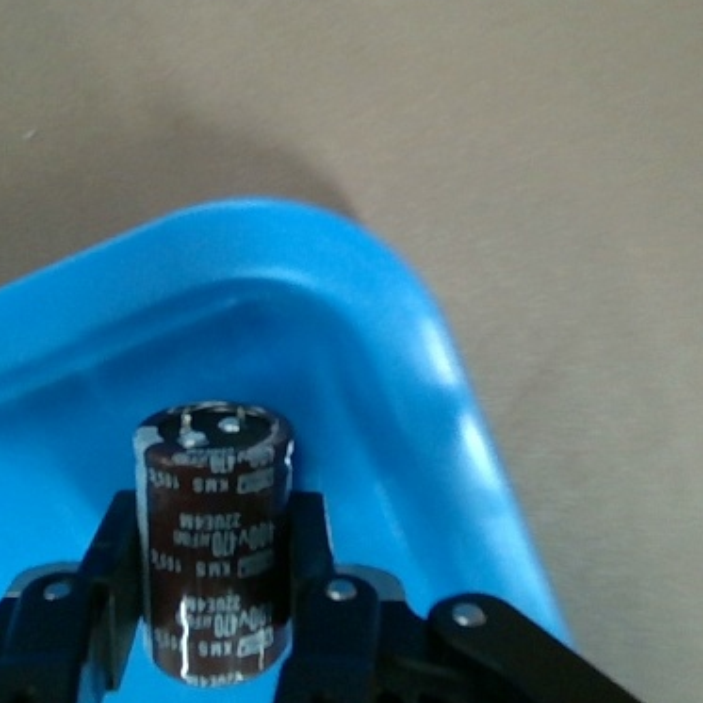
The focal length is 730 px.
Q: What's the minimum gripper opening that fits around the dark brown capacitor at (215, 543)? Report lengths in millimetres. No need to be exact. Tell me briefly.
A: Roughly 27mm.
